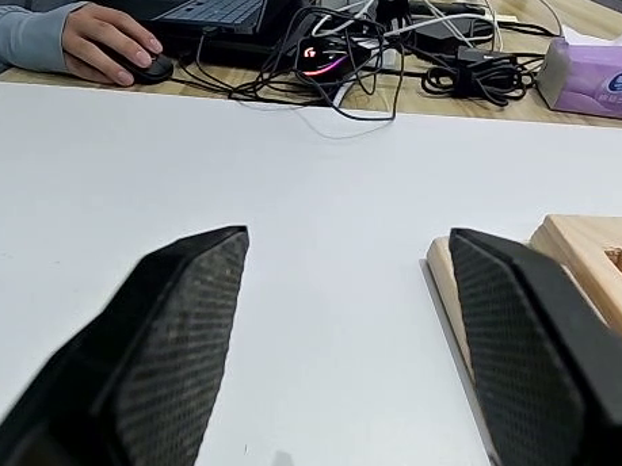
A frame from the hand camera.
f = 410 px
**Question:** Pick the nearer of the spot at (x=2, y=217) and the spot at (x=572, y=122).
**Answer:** the spot at (x=2, y=217)

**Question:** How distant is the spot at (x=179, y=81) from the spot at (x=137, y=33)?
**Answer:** ~6 cm

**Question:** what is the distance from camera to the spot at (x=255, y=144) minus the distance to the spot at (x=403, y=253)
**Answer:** ~11 cm

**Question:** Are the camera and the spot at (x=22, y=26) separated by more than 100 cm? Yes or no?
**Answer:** no

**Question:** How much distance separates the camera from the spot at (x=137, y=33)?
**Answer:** ~47 cm

